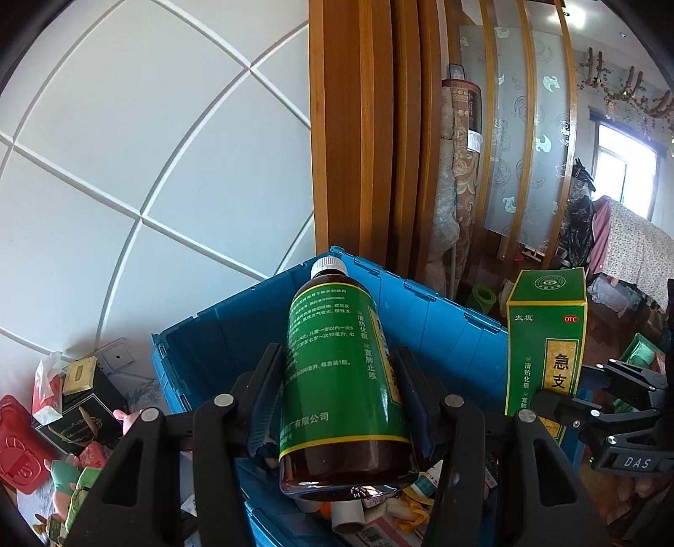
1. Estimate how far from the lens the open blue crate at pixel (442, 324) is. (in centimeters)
40.0 centimeters
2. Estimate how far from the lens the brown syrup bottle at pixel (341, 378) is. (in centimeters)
8.6 centimeters
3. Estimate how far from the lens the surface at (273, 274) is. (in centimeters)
74.2 centimeters
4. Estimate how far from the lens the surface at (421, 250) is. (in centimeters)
96.2 centimeters
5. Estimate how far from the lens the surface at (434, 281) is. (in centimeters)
111.4 centimeters
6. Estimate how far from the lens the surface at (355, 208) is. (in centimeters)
69.0 centimeters
